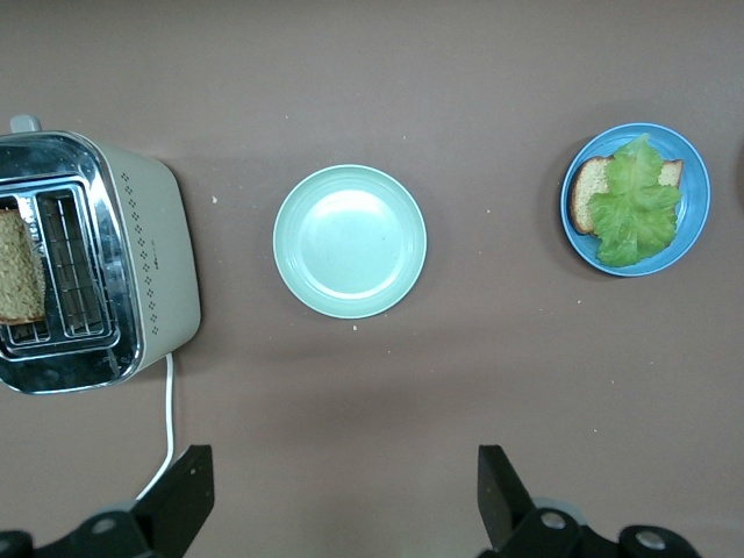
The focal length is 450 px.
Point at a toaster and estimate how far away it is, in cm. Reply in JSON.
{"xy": [99, 206], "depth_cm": 42.0}
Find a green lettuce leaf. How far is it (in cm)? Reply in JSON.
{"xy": [634, 215], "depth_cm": 57.8}
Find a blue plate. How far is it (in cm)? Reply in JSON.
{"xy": [670, 144], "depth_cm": 59.6}
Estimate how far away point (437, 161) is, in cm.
60.1
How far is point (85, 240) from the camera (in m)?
0.420
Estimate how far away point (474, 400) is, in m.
0.644
